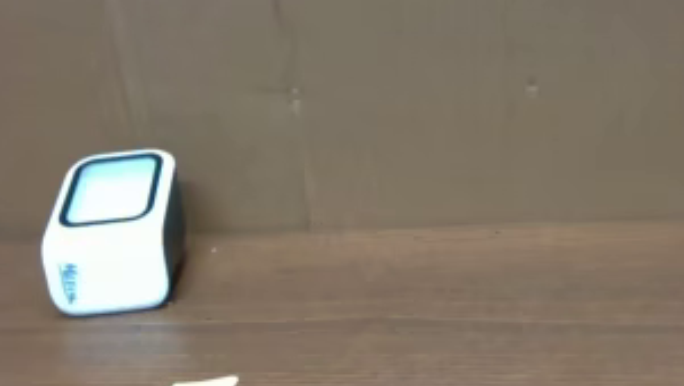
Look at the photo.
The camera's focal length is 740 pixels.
* **distance camera to the surface at (173, 103) (inches):** 25.1
* **the surface at (548, 205) range from camera (inches):** 23.6
* **the surface at (398, 105) z distance from camera (inches):** 23.5
* **proximity winner the surface at (180, 23) vs the surface at (369, 303):** surface at (369, 303)
* **the surface at (369, 303) to the surface at (173, 103) straight line (inches):** 10.0
* **the surface at (596, 110) z-depth (inches):** 22.3
* **the surface at (514, 332) camera depth (inches):** 18.1
